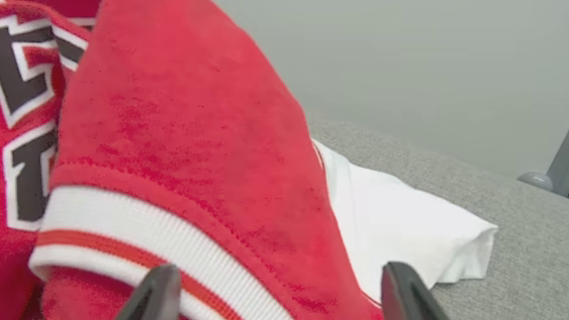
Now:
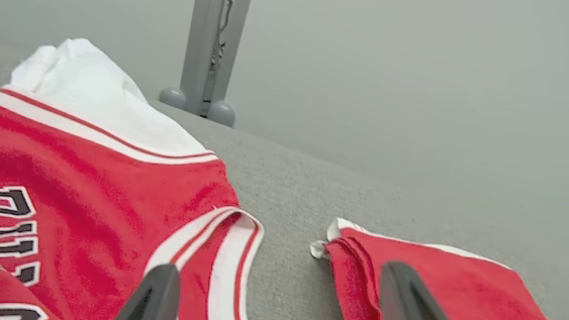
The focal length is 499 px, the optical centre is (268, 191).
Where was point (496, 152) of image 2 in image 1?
out of view
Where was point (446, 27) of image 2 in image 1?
out of view
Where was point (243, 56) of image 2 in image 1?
out of view
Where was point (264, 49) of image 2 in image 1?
out of view
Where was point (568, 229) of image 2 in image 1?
out of view
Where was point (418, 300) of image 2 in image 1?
on the gripper
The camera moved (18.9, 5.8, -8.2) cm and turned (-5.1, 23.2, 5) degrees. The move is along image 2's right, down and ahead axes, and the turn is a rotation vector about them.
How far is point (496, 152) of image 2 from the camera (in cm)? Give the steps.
Same point in image 1: out of view, so can't triangulate
Depth ≈ 67.5 cm
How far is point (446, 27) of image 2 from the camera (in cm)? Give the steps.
Same point in image 1: out of view, so can't triangulate
Depth ≈ 59.9 cm
